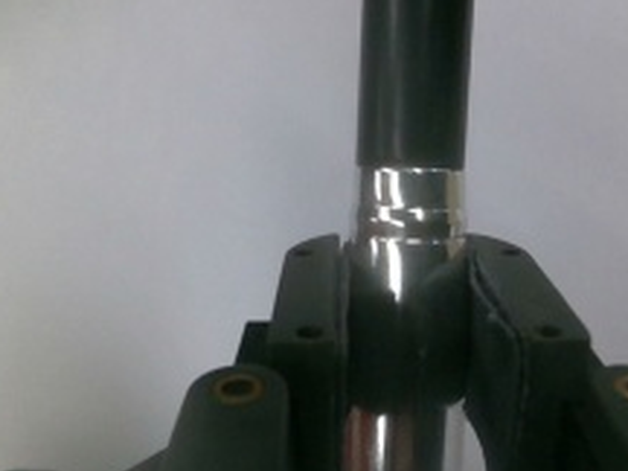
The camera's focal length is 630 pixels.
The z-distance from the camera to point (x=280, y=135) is 22.6 cm.
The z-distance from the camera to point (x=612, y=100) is 20.3 cm.
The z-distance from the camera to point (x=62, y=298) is 21.3 cm.
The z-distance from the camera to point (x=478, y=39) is 22.7 cm.
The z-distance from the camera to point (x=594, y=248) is 18.0 cm.
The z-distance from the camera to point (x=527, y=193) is 19.3 cm.
